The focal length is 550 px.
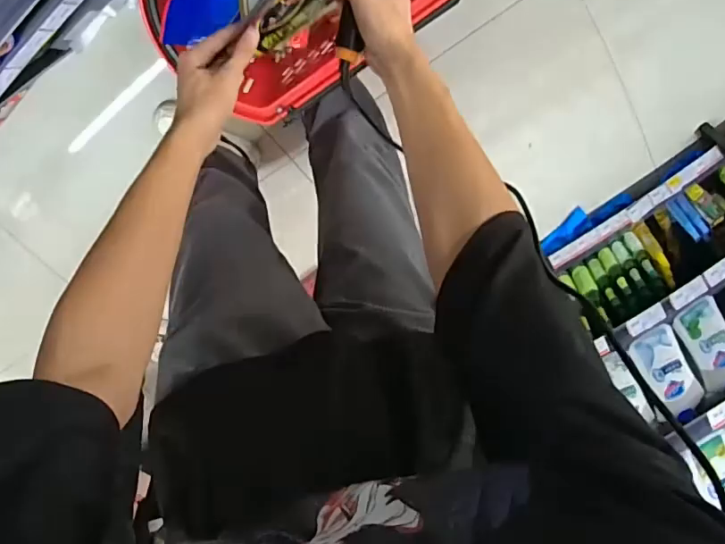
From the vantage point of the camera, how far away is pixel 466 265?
1.329 feet

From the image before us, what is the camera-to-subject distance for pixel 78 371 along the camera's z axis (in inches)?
13.05

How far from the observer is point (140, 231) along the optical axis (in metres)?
0.413

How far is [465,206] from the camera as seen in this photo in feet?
1.369

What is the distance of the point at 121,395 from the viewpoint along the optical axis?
0.345 meters

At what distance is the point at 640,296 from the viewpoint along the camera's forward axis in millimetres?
1191

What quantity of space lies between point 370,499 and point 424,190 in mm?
244

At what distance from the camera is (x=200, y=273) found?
28.27 inches

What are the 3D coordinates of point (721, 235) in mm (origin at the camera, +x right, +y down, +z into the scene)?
(880, -67, 1122)

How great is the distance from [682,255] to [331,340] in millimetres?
1064

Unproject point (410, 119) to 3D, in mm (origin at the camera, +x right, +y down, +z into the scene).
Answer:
(44, -130, 464)

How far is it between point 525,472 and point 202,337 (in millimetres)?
413

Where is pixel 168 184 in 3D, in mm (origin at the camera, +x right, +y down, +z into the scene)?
(-162, -73, 437)

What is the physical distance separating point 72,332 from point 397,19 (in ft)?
1.282

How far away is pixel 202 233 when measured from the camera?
814mm

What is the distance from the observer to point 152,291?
0.407 m
